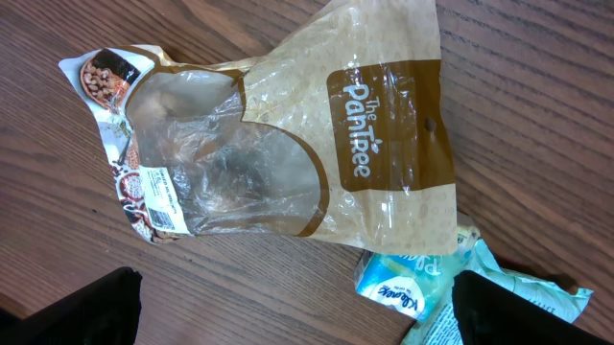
**Question:** Starting from the current fingertip position, how should the arm move in the gripper frame to reach the PanTree pouch at pixel (x=284, y=143), in centimeters? A rough figure will do.
**Answer:** Left by 1 cm / up by 1 cm / forward by 10 cm

